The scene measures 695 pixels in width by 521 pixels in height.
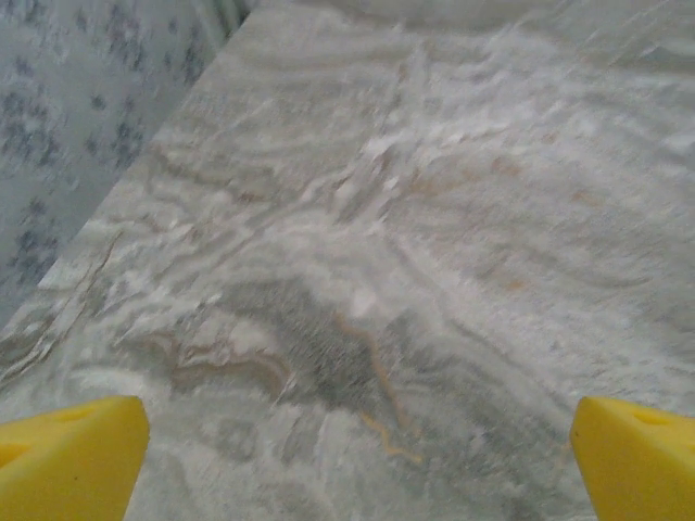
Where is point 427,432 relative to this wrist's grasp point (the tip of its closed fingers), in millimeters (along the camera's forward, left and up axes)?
(63, -26, -28)

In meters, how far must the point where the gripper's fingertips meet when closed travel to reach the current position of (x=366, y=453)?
0.072

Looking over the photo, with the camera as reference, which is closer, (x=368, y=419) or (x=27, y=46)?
(x=368, y=419)

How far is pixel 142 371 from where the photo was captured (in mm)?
189

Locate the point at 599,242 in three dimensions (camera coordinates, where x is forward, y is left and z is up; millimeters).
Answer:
(191, -112, 8)

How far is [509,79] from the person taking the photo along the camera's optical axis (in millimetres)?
272

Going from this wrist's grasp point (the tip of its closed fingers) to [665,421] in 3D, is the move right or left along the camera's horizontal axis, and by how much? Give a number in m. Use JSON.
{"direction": "right", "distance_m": 0.055}

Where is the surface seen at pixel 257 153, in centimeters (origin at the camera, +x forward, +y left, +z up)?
(26.8, 6.0, 6.8)

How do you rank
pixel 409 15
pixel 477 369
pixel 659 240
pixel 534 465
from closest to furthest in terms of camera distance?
pixel 534 465
pixel 477 369
pixel 659 240
pixel 409 15

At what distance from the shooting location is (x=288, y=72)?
32.1cm

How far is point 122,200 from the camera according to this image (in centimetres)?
26.2

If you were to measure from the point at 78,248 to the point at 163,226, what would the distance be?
0.051 m

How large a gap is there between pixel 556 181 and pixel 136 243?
22.8cm

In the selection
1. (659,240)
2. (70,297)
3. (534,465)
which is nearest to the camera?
(534,465)

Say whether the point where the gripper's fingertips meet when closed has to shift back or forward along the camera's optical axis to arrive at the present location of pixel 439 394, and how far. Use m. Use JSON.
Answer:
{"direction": "forward", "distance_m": 0.070}

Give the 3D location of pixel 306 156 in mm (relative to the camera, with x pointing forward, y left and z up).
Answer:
(258, 28, 63)

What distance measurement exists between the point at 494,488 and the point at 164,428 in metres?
0.128

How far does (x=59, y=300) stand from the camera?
0.222 meters

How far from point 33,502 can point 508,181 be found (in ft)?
0.715

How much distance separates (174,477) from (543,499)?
13.2cm

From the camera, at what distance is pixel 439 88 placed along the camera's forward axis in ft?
0.913

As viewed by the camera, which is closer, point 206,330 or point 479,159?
point 206,330

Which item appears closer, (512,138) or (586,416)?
(586,416)

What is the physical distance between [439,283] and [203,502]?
5.01 inches

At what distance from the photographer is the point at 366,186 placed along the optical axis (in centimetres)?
23.5

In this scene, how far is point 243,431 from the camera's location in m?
0.167

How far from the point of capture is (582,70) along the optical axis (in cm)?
26.6
